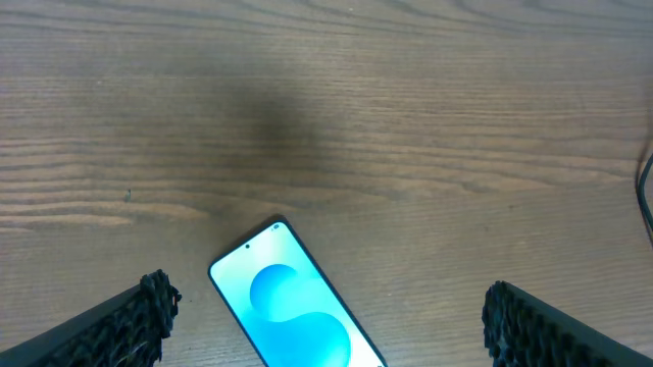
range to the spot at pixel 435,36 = 38.3 cm
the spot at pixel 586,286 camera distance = 31.6 cm
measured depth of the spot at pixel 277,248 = 27.3 cm
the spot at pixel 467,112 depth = 35.7 cm
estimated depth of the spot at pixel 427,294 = 29.1 cm
